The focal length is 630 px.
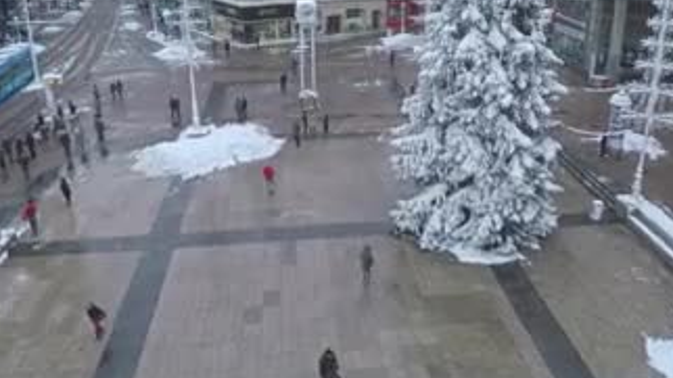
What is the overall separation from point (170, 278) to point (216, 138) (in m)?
11.2

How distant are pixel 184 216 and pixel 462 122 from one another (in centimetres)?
973

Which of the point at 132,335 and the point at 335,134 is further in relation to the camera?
the point at 335,134

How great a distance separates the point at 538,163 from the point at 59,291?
13461 millimetres

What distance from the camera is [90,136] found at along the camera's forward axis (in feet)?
96.7

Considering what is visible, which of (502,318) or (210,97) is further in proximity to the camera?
(210,97)

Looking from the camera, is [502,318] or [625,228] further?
[625,228]

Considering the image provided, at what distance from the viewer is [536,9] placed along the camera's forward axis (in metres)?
16.6

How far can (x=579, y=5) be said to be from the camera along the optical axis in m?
38.2

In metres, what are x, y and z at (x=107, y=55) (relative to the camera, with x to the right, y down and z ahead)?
(-17.12, -10.16, 48.35)

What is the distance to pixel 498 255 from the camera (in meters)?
18.0

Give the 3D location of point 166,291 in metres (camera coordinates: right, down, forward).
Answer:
(-4.43, 2.66, 17.10)

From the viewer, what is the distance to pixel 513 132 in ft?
55.6

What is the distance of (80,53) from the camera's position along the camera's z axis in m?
49.8

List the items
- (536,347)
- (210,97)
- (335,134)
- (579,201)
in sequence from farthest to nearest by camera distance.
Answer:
1. (210,97)
2. (335,134)
3. (579,201)
4. (536,347)

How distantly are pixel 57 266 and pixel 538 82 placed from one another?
569 inches

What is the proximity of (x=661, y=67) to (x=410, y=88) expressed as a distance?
63.0 feet

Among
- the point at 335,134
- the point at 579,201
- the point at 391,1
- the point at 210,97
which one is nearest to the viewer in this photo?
the point at 579,201

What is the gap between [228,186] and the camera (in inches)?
924

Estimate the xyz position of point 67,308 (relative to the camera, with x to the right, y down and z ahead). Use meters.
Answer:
(-6.70, 2.96, 16.53)

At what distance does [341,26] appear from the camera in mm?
50251

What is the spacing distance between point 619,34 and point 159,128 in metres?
25.7

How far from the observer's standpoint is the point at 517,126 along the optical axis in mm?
17360
